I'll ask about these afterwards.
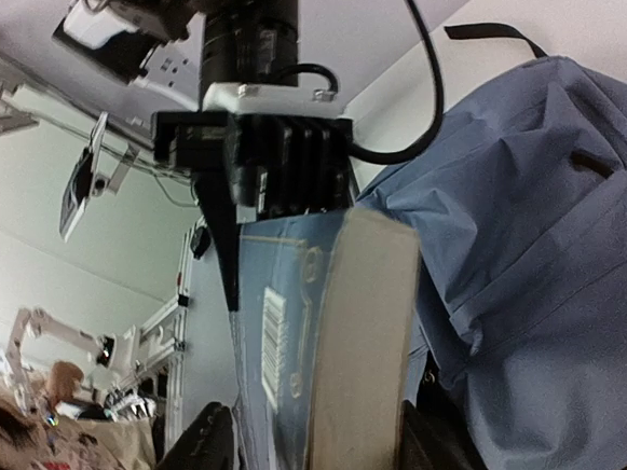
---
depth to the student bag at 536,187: 28.8 centimetres
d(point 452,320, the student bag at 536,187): 14.1 centimetres
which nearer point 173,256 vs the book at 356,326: the book at 356,326
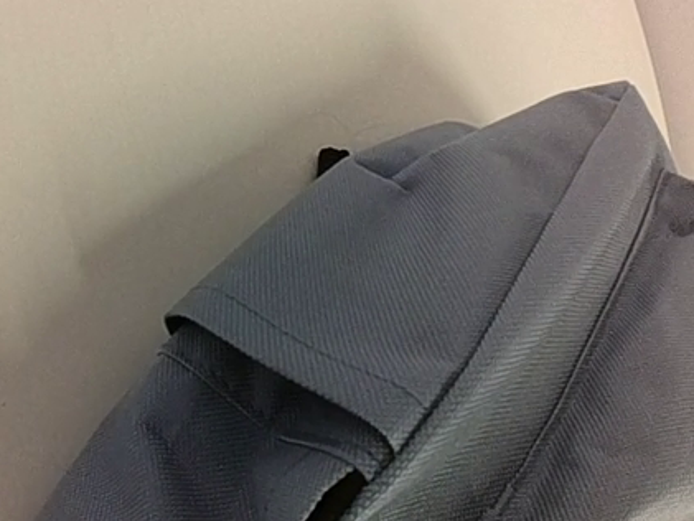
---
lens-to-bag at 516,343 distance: 11.1 centimetres
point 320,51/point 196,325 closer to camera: point 196,325
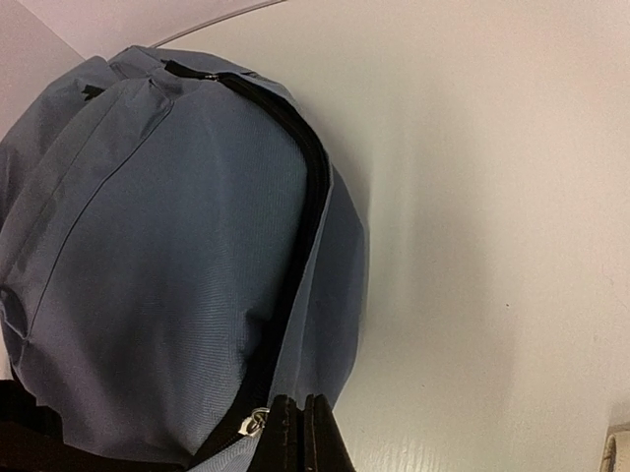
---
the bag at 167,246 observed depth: 16.9 centimetres
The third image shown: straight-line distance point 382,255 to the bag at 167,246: 13.8 centimetres
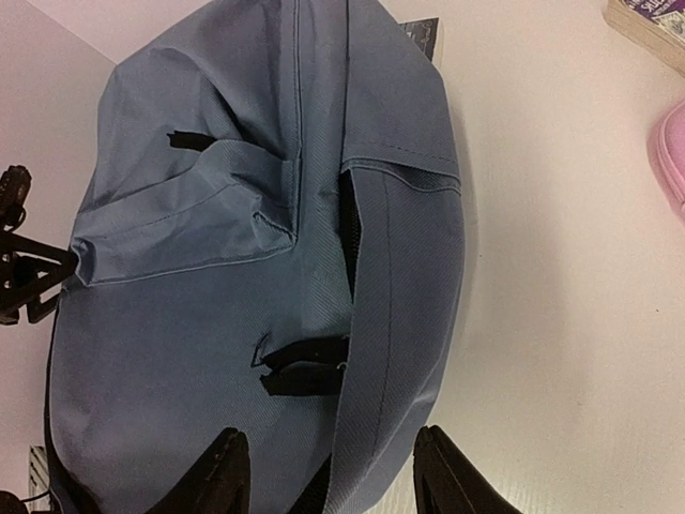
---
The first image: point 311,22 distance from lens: 58.6 centimetres
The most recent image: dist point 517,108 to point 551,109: 2.7 centimetres
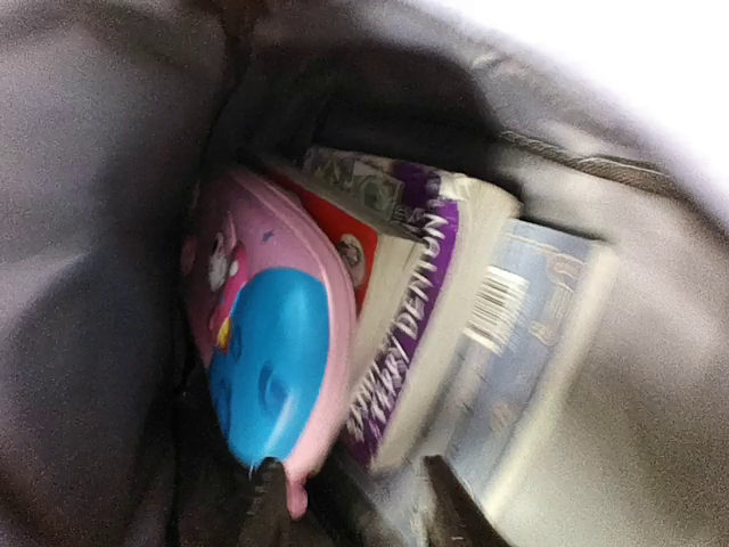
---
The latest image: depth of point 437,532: 7.6 centimetres
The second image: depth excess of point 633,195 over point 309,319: 3.9 centimetres
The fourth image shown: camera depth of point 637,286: 16.9 centimetres
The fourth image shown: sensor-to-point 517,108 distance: 24.3 centimetres
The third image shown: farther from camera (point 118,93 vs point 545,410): point 118,93
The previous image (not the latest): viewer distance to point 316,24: 18.4 centimetres
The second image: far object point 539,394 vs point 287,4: point 287,4
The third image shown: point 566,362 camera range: 15.7 centimetres
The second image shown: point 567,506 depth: 10.0 centimetres
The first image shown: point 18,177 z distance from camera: 115.1 centimetres
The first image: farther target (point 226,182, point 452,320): point 452,320
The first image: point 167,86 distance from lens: 42.1 centimetres
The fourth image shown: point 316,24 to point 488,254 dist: 17.7 centimetres
